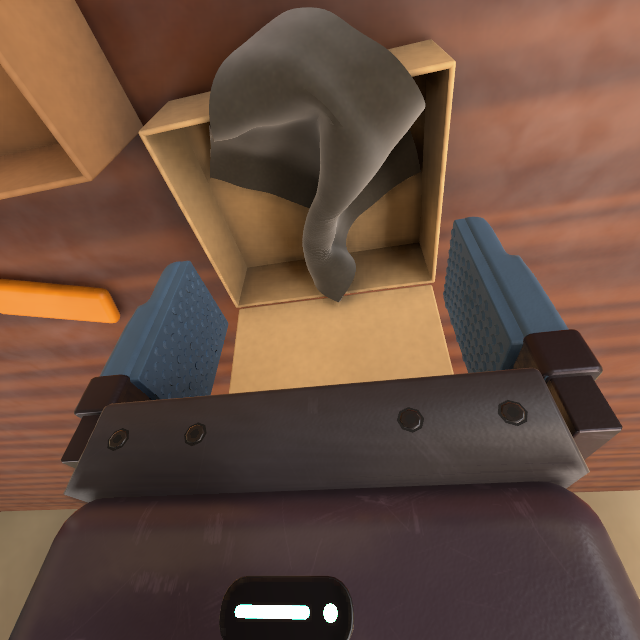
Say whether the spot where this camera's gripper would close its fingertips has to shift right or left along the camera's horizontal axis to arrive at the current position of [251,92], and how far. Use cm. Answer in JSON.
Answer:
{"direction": "left", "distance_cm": 2.9}

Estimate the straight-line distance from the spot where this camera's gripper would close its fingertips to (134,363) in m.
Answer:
0.072

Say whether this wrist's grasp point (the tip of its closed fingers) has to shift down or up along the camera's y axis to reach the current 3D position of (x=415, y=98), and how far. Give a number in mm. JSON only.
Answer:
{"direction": "up", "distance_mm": 75}

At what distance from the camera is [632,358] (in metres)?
0.357

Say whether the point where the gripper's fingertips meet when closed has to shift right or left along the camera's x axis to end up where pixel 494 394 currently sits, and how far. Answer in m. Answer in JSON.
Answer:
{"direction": "right", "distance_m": 0.031}

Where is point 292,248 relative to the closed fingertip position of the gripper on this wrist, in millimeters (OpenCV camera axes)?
(-22, -38, 119)

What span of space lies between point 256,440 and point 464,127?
20.5 cm

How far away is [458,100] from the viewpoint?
0.581ft

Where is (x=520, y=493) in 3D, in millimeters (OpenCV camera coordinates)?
(31, 27, 51)

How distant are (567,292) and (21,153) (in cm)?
40.8

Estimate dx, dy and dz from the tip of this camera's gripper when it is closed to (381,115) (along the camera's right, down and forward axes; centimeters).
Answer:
(2.4, -6.9, 0.7)

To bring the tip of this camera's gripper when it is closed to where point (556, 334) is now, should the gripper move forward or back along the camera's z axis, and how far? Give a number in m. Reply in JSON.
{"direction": "back", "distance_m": 0.058}

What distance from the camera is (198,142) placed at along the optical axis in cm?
19.3

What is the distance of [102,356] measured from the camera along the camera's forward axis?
366 mm

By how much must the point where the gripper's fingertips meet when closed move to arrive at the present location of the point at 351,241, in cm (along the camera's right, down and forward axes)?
(2.2, -4.2, 11.3)

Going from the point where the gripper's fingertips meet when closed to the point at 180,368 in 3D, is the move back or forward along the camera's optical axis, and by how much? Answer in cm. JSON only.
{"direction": "back", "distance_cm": 2.1}

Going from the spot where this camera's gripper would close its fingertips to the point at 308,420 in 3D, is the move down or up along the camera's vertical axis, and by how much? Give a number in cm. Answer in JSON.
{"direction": "down", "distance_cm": 3.6}

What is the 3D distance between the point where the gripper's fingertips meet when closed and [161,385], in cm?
6.9

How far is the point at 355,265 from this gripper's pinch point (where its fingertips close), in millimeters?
95

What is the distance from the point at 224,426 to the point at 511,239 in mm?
253
